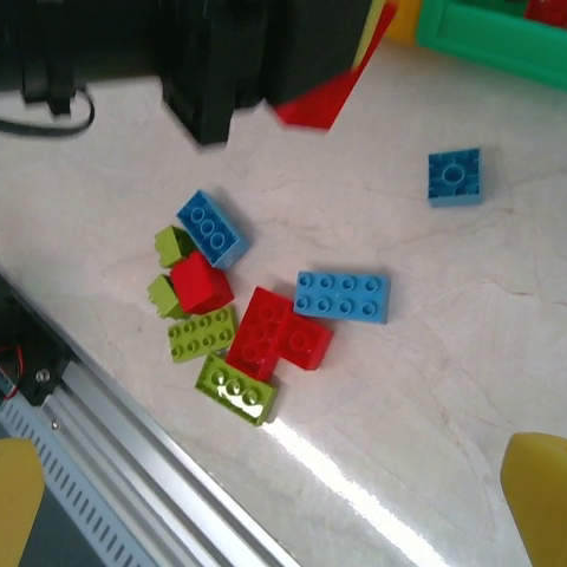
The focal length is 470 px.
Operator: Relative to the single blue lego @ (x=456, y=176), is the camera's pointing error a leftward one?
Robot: yes
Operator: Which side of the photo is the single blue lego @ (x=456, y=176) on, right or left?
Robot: right
